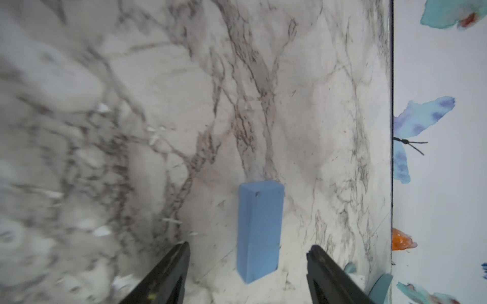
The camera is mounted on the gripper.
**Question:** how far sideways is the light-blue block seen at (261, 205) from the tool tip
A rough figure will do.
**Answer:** 10 millimeters right

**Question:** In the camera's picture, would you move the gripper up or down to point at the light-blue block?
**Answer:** Up

